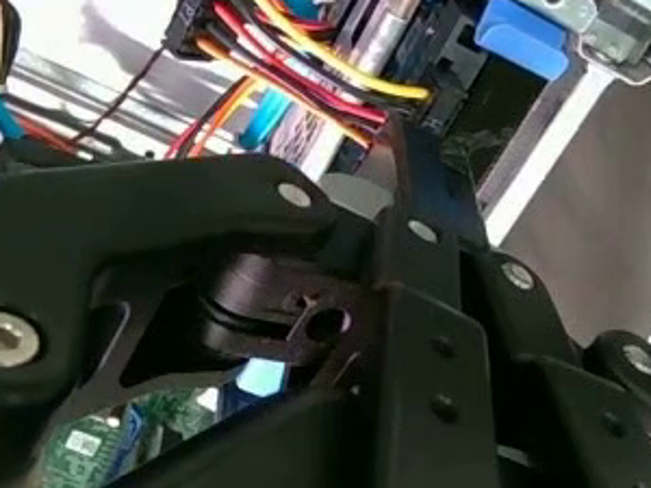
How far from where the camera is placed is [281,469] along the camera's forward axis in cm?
7.8

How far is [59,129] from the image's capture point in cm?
32.8

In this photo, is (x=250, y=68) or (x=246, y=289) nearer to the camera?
(x=246, y=289)

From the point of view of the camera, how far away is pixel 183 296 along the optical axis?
108 mm

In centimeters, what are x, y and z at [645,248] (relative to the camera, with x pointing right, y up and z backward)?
(8.6, -0.1, -22.7)

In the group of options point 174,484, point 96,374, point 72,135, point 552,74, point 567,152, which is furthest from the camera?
point 72,135

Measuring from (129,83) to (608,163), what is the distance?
0.573 feet

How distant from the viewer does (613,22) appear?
0.160 meters

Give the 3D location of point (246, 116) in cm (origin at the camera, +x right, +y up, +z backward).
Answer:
(-2.5, 4.0, -26.7)

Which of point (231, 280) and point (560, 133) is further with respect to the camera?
point (560, 133)

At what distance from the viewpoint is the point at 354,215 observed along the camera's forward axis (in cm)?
12.3

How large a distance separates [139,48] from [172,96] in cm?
2.1

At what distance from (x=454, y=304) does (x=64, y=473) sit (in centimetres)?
32.9

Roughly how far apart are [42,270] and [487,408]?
0.148 feet

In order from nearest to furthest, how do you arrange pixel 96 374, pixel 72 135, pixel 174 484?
pixel 174 484
pixel 96 374
pixel 72 135

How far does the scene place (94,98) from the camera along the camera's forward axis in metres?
0.325

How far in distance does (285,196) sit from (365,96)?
55mm

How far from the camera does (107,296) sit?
0.293ft

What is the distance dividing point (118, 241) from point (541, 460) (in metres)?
0.050

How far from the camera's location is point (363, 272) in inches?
4.42

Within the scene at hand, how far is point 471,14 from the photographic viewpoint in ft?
0.520

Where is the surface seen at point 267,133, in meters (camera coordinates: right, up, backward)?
(-0.017, 0.032, -0.249)
